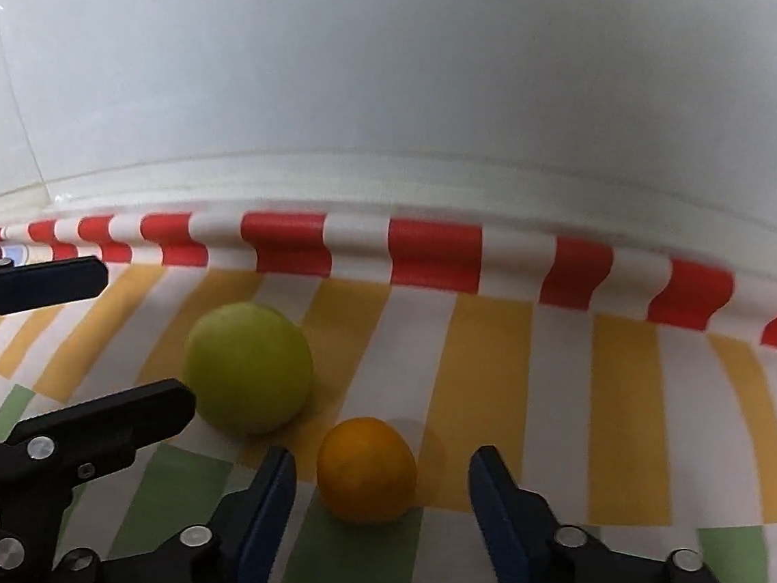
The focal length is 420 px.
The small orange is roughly 3.0 cm across.
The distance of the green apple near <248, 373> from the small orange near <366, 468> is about 5.0 cm.
